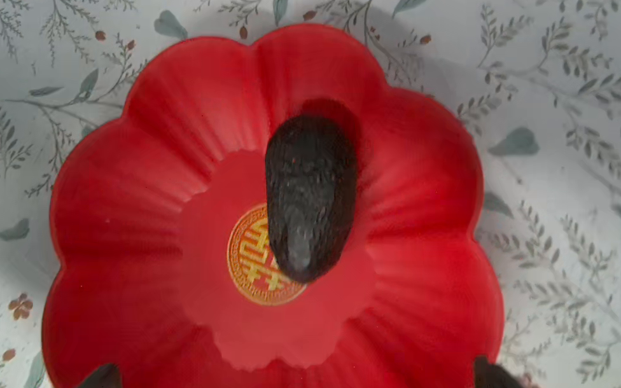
The photo places the point at 298,341 at a depth of 274 millimetres.
Straight-line distance, the point at 486,18 to the point at 244,304: 243 millimetres.
Along the camera's viewing axis, the point at 486,18 is 287 millimetres out.
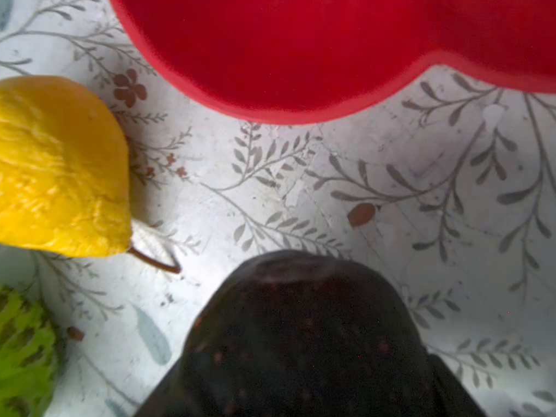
The photo places the point at 277,171 at a depth of 139 millimetres.
Straight-line distance, the point at 484,230 to the point at 13,367: 171 millimetres.
Along the camera's viewing axis, the point at 484,230 is 124 millimetres out.
